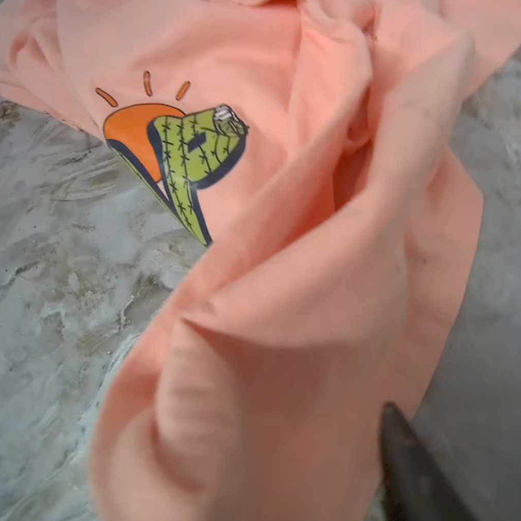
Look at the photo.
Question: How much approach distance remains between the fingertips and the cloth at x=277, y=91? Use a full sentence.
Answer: Along the gripper's pointing direction, the cloth at x=277, y=91 lies ahead of the fingertips by 16.1 centimeters.

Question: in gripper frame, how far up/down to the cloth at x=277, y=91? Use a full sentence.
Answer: The up/down offset of the cloth at x=277, y=91 from the tool axis, in the gripper frame, is 6.1 centimeters up.

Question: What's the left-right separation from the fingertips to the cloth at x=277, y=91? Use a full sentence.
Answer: The sideways correction needed to align the end effector with the cloth at x=277, y=91 is 1.5 centimeters left.

